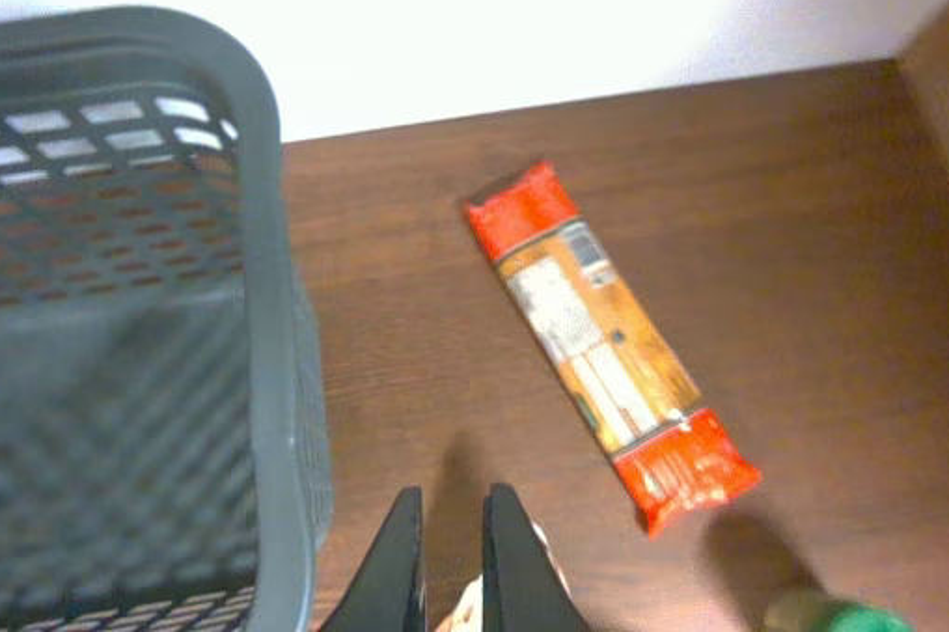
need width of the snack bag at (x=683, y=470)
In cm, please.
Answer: 8.6 cm.
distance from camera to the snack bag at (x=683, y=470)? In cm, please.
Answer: 44.8 cm.
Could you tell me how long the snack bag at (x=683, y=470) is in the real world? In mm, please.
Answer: 297 mm.
